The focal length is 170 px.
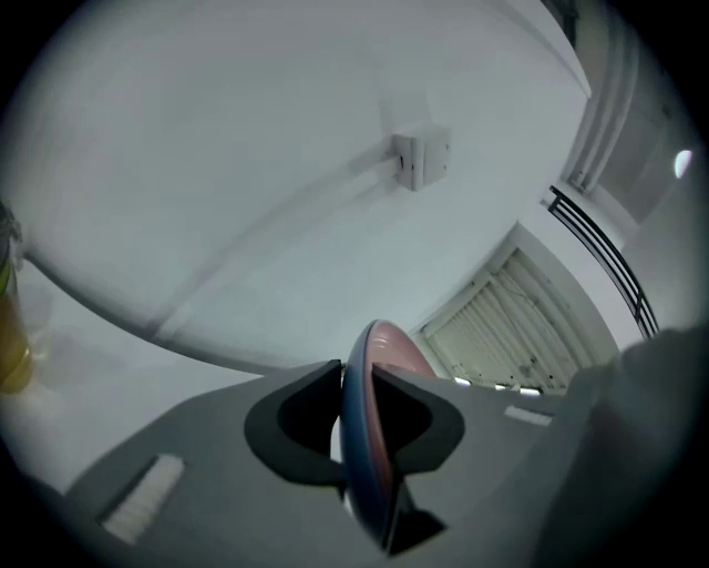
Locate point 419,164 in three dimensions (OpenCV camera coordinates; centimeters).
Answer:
(9.7, -16.6, 19.8)

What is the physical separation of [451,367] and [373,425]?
5.964m

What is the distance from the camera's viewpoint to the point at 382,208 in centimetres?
27.7

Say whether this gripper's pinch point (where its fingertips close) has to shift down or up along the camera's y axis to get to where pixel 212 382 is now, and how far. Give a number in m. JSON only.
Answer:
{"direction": "down", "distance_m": 0.129}

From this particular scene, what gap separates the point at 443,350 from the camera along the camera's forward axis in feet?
15.752

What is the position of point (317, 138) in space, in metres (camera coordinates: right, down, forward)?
(-0.036, -0.158, 0.148)

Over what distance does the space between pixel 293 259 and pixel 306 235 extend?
0.151 feet

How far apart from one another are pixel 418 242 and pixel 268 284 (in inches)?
14.75

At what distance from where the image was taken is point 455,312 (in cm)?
304.3

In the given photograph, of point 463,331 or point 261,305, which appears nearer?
point 261,305

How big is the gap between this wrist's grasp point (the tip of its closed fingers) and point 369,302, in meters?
0.448

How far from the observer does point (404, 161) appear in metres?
0.206

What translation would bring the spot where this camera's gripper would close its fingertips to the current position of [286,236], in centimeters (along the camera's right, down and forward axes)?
(-9.9, -11.7, 11.4)

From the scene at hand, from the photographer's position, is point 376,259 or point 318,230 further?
point 376,259

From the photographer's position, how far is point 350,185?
0.214 m

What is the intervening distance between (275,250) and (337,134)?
172mm

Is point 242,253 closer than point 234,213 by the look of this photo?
No

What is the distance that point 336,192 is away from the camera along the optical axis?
8.35 inches

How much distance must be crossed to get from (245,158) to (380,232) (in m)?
0.255

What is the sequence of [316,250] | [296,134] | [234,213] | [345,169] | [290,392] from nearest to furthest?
[290,392] → [296,134] → [234,213] → [345,169] → [316,250]

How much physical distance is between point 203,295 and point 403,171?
0.363 metres

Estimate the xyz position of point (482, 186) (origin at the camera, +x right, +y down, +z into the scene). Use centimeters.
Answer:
(39.4, -28.4, 38.2)

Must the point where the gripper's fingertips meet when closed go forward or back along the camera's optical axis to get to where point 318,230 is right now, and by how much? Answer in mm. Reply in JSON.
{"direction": "forward", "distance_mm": 135}

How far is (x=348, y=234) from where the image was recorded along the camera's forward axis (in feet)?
0.929

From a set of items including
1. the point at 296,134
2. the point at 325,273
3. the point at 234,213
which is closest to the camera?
the point at 296,134

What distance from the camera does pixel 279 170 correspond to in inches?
6.14

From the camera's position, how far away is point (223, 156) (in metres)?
0.114
